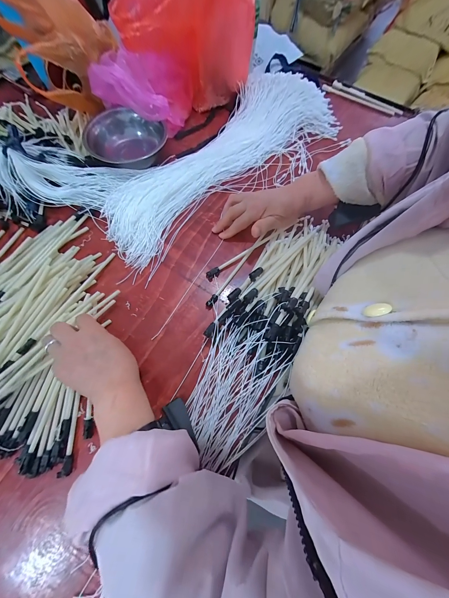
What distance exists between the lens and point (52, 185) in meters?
0.391

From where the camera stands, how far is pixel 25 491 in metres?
0.262

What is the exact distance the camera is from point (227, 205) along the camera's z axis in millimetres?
386

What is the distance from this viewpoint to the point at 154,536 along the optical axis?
0.155m

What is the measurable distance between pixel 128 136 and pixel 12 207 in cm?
27.1

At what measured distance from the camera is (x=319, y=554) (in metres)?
0.092

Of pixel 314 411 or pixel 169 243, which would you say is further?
pixel 169 243

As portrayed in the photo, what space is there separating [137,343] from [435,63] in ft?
8.090

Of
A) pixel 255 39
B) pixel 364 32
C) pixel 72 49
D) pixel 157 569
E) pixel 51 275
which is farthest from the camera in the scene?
pixel 364 32

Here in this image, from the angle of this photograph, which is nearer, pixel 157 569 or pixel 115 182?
pixel 157 569

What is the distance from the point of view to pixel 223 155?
44.4 cm

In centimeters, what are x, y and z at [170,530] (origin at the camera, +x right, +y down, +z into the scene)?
(-4.2, 17.9, 16.0)

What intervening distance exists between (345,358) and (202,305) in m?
0.232

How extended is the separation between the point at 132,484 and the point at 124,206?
402 millimetres

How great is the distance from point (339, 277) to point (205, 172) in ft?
1.142

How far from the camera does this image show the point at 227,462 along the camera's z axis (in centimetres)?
27.5

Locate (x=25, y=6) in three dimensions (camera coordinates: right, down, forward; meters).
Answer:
(-0.356, -0.524, 0.383)

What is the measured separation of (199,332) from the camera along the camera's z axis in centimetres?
33.8

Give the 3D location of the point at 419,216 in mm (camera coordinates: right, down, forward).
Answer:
(173, -73, 186)

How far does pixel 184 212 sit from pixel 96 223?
16.6 cm

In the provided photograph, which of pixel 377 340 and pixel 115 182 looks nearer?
pixel 377 340

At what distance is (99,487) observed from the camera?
17.2 centimetres

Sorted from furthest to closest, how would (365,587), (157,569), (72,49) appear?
1. (72,49)
2. (157,569)
3. (365,587)
